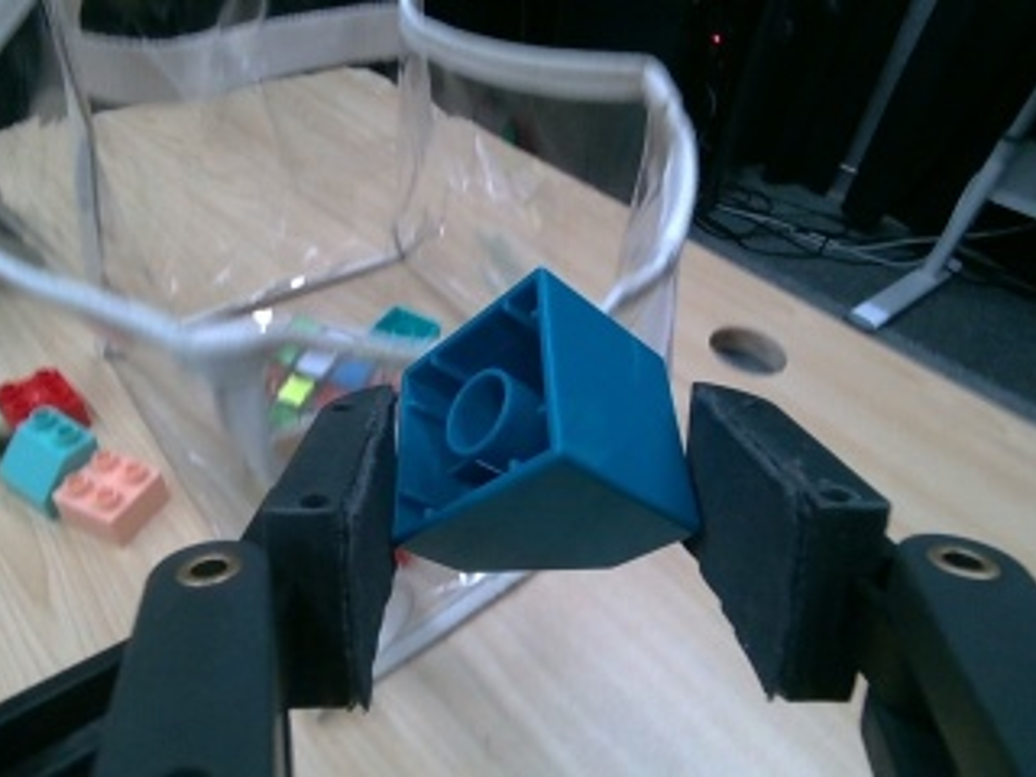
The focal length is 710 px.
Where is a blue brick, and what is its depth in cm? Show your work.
Location: (50, 451)
Endpoints: (21, 496), (69, 418)
Size in the image = sqrt((69 - 21)^2 + (496 - 418)^2) = 92 px
Real size ≈ 3.8 cm
Depth = focal length * real size / size in the image = 710 * 3.8 / 92 = 29.3 cm
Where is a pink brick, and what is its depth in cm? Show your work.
Location: (111, 493)
Endpoints: (80, 466), (140, 525)
Size in the image = sqrt((140 - 80)^2 + (525 - 466)^2) = 84 px
Real size ≈ 3.8 cm
Depth = focal length * real size / size in the image = 710 * 3.8 / 84 = 32.1 cm
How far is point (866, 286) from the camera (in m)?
1.819
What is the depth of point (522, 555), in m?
0.098
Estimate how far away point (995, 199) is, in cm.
169.1
